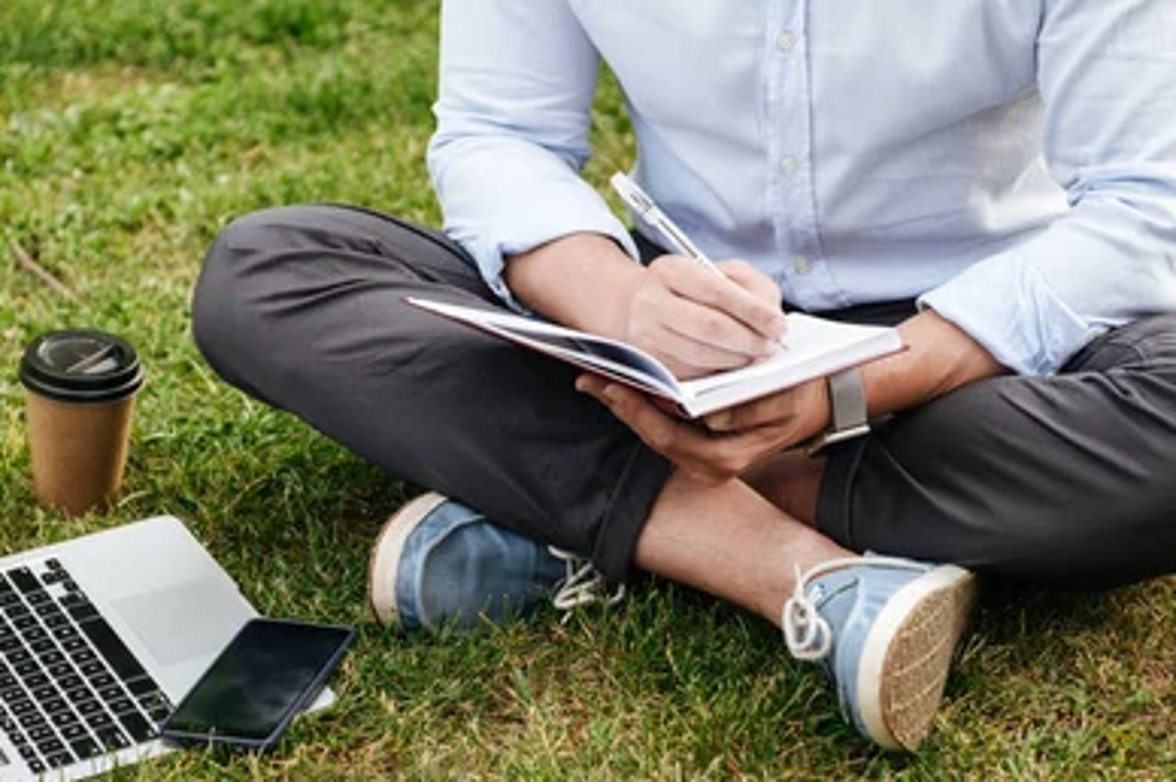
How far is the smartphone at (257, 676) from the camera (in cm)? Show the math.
Edge pixels: (162, 737), (352, 631)
True size across the view ~ 30.1 cm
Size in pixels = sqrt((352 - 162)**2 + (737 - 631)**2) = 218 px
Focal length ~ 2090 px
Distance = focal length * true size / size in pixels = 2090 * 30.1 / 218 = 288.6 cm
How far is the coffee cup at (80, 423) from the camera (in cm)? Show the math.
Edge pixels: (80, 328), (80, 514)
True size across the view ~ 29.9 cm
Size in pixels = 514 - 328 = 186 px
Distance = focal length * true size / size in pixels = 2090 * 29.9 / 186 = 336.0 cm
